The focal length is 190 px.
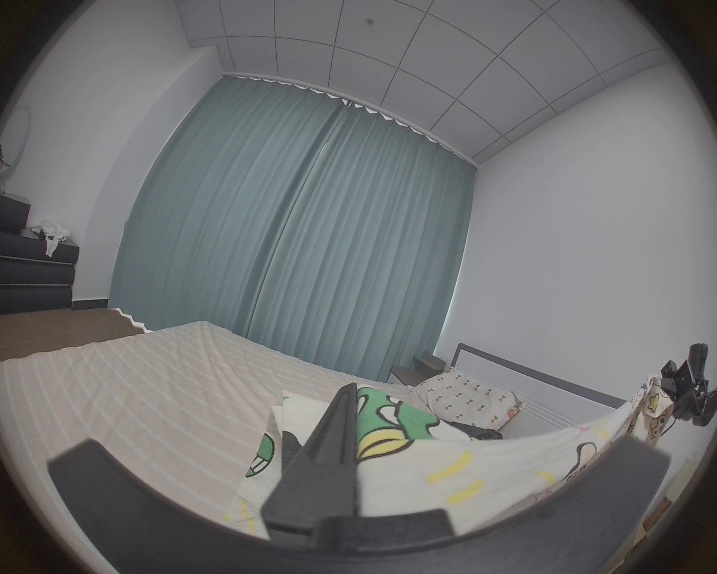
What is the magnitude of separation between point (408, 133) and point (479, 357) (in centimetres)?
229.3

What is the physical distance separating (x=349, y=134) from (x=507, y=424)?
257.3 cm

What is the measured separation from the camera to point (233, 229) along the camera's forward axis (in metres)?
1.378

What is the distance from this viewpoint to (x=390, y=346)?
169.4cm

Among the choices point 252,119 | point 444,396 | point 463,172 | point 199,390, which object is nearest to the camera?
point 199,390

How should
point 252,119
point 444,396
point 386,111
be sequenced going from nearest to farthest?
point 444,396
point 252,119
point 386,111

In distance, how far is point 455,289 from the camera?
5.938ft

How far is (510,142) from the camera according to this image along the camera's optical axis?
138.9 cm

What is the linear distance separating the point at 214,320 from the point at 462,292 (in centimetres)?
219.1

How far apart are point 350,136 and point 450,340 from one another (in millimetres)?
2163

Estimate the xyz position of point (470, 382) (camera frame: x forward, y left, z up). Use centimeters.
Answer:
(108.6, -74.0, -63.3)

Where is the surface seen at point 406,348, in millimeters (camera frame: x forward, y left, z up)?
(1753, -453, -586)

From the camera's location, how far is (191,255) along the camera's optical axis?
51.10 inches

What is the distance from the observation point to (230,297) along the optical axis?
1.370m

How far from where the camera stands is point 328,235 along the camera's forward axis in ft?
5.071

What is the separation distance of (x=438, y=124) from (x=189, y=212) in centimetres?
258.9

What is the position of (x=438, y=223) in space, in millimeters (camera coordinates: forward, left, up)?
(1796, -803, 632)

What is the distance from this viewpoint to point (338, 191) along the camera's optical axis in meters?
1.569

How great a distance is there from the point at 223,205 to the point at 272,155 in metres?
0.618

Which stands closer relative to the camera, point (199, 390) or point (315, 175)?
point (199, 390)

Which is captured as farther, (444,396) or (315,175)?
(315,175)

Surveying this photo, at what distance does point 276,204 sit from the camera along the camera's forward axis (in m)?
1.445

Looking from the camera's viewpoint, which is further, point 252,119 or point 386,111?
point 386,111
